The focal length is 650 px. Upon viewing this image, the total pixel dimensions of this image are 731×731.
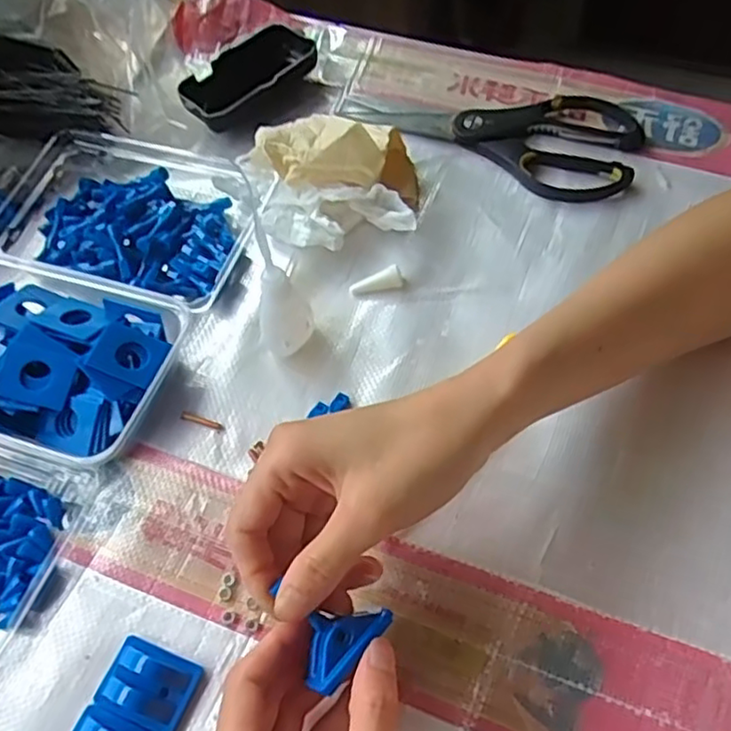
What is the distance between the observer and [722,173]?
463 mm

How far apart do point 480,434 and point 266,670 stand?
13.4cm

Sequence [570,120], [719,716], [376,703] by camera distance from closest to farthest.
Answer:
[376,703] < [719,716] < [570,120]

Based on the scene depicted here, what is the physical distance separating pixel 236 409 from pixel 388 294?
0.12 meters

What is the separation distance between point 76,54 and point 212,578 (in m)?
0.44

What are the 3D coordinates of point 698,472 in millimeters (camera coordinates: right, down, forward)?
(183, 59, 342)

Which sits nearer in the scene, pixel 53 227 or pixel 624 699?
pixel 624 699

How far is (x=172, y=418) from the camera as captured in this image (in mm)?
400

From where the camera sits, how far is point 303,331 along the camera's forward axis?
41.4cm

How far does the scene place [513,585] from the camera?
1.053 feet

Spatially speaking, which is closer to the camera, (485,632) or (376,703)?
(376,703)

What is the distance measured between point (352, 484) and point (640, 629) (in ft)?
0.55

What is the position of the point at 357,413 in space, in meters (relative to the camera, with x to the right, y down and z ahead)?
(-0.003, 0.022, 0.280)

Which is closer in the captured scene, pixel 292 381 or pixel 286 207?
pixel 292 381

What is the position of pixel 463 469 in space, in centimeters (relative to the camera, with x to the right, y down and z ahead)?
(4.2, 4.5, 27.0)

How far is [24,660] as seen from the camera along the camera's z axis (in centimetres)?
33.2

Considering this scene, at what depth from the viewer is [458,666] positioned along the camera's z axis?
30.3cm

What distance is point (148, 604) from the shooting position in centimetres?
34.1

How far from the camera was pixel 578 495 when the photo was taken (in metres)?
0.34

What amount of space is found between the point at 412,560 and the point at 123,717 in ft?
0.51

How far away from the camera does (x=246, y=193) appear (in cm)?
46.9

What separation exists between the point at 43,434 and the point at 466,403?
26.8 centimetres

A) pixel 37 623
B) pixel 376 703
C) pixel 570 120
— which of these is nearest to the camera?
pixel 376 703
